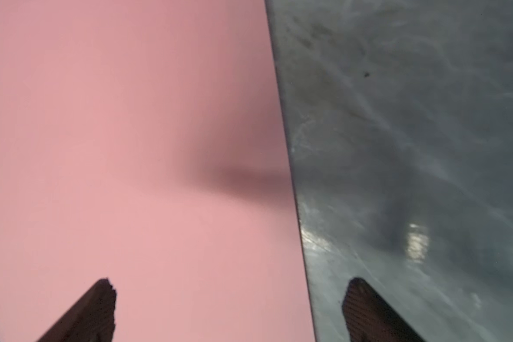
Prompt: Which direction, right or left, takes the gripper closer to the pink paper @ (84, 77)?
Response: Left

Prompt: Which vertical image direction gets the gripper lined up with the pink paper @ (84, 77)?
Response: Up

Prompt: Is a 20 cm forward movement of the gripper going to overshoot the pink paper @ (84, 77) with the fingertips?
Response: Yes

